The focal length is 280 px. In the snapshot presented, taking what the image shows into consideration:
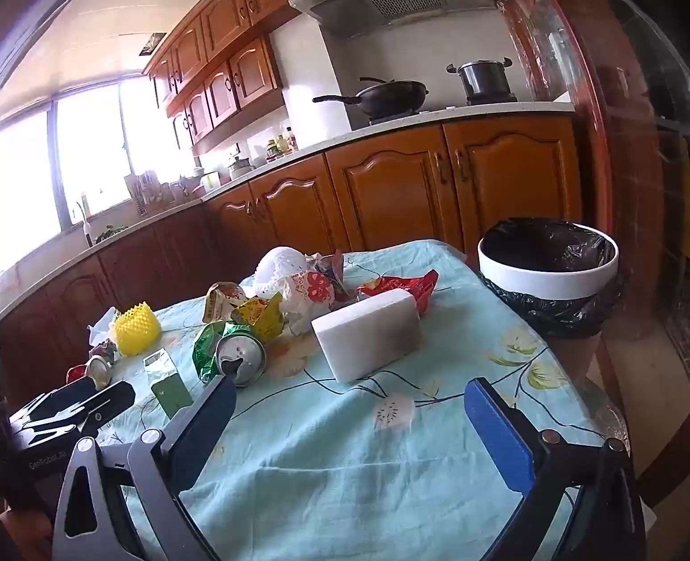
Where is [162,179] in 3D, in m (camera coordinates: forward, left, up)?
(1.577, 1.313, 0.756)

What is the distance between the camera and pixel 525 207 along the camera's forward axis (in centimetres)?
73.9

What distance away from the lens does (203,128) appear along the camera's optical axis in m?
1.552

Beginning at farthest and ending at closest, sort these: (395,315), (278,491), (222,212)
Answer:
(222,212)
(395,315)
(278,491)

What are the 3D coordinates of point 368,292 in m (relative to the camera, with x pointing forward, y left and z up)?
(0.267, -0.023, -0.011)

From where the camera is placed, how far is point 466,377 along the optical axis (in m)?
0.177

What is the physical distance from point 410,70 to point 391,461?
62.87 inches

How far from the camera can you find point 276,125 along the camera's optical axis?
1.612 meters

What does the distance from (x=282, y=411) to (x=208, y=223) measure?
5.225 ft

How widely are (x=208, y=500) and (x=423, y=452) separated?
0.474ft

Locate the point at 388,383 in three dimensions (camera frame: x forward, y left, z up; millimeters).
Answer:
(187, -32, -74)

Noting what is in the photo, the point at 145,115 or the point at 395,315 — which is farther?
the point at 145,115

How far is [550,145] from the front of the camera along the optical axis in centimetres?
60.1

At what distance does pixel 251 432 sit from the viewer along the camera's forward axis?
0.592 feet

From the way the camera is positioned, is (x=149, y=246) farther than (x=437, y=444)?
Yes

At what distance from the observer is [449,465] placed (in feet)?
0.394

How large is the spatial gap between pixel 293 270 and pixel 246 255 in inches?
48.38

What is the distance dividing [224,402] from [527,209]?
95.4cm

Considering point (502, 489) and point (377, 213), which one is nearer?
point (502, 489)

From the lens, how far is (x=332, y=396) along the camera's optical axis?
0.200 meters

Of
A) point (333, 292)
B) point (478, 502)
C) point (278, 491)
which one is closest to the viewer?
point (478, 502)

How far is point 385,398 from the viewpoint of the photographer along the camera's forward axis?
7.04 inches

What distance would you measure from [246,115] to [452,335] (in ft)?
6.094
